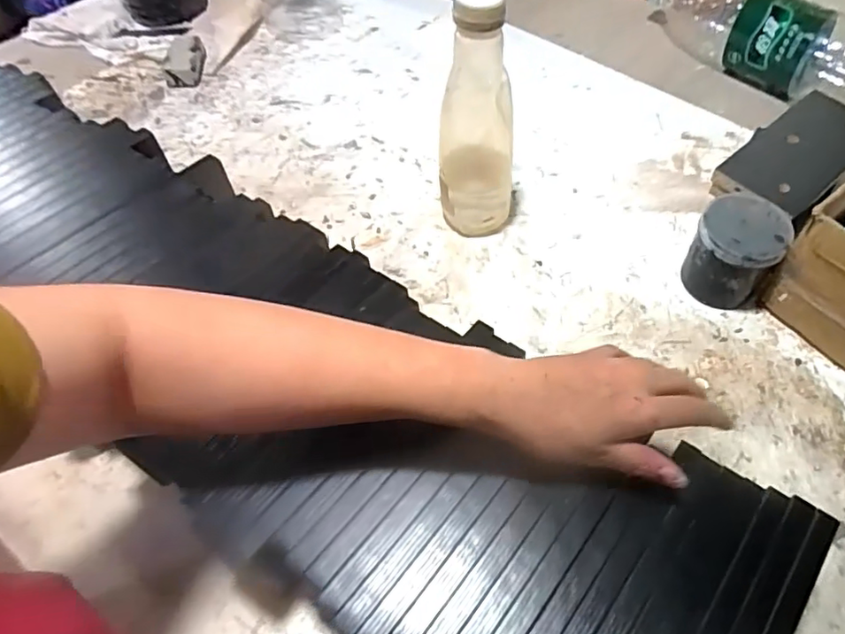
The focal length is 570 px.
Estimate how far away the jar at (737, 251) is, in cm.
56.3
